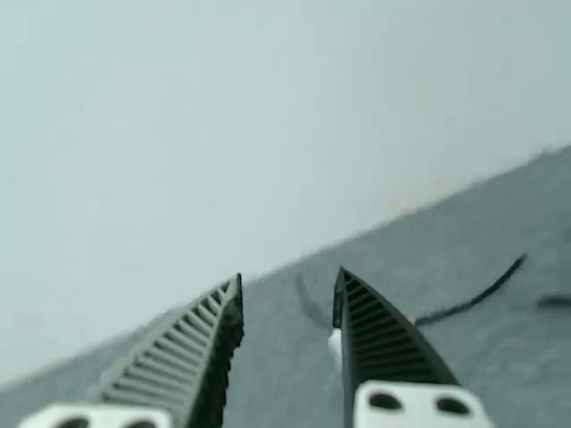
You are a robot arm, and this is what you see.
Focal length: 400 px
closer one (the spot at [367, 125], the spot at [547, 349]):
the spot at [547, 349]
distance between the spot at [460, 130] and the spot at [200, 86]:
12.0 inches
estimated depth of the spot at [200, 86]:
16.2 inches
